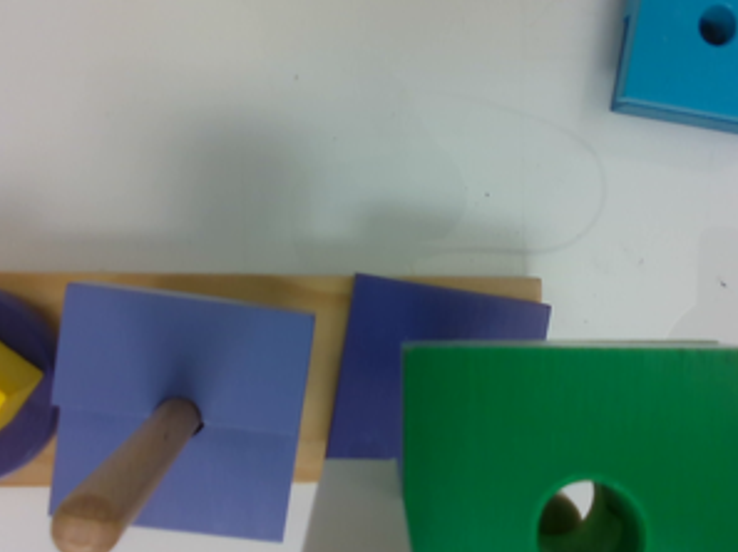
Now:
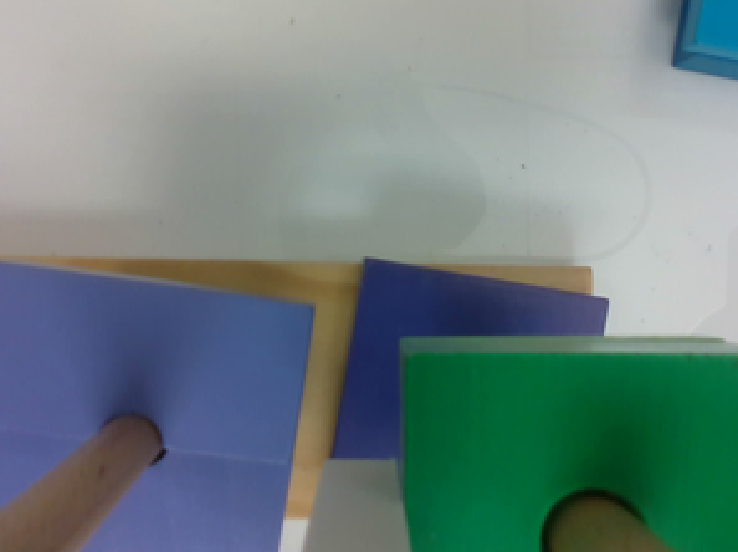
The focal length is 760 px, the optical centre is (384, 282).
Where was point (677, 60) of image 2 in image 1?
[614, 106]
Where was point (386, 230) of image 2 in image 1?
[373, 247]
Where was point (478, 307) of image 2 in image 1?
[446, 312]
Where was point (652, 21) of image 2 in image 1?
[593, 73]
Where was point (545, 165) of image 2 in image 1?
[505, 193]
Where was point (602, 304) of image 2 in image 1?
[546, 310]
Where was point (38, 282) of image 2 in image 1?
[107, 298]
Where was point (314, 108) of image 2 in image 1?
[314, 147]
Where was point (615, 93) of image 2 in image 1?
[562, 133]
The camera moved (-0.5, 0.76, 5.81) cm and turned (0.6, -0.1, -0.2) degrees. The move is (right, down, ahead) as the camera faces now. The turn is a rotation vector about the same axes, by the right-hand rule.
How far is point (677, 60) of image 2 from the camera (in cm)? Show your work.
Same point in image 1: (614, 106)
Lens distortion: small
With the camera's turn undone = (614, 106) rotated by (-0.6, 0.1, 0.2) degrees = (616, 115)
Shift in x = 616 - 677 = -61 px
Pixels from centre = 616 - 384 = 232 px
Depth = (focal length * move right - pixels from centre * move ahead) / shift = (760 * (-0.5) - 232 * 5.81) / (-61) = (-380 - 1347.92) / (-61) = -1727.92 / (-61) = 28.3 cm
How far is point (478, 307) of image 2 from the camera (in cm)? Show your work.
Same point in image 1: (446, 312)
Lens distortion: small
With the camera's turn undone = (446, 312) rotated by (-0.6, 0.1, 0.2) degrees = (447, 320)
Shift in x = 447 - 478 = -31 px
Pixels from centre = 447 - 384 = 63 px
Depth = (focal length * move right - pixels from centre * move ahead) / shift = (760 * (-0.5) - 63 * 5.81) / (-31) = (-380 - 366.03) / (-31) = -746.03 / (-31) = 24.1 cm
